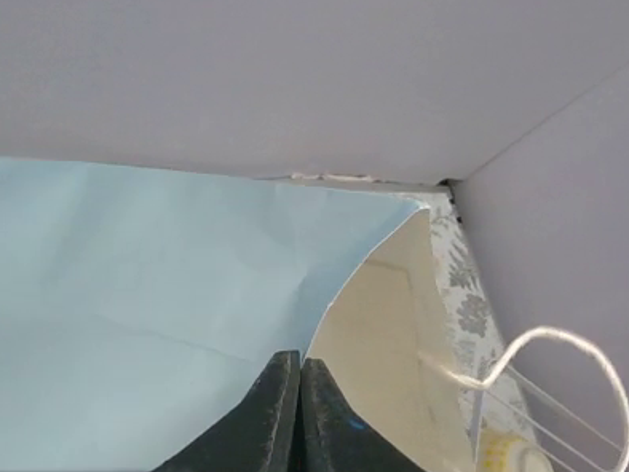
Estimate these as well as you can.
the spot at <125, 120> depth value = 56.0 centimetres.
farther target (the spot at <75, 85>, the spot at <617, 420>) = The spot at <617, 420>.
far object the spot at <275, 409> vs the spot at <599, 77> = The spot at <599, 77>.
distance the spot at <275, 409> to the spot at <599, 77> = 76.8 centimetres.
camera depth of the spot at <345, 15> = 52.5 centimetres.
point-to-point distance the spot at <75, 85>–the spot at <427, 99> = 36.0 centimetres.
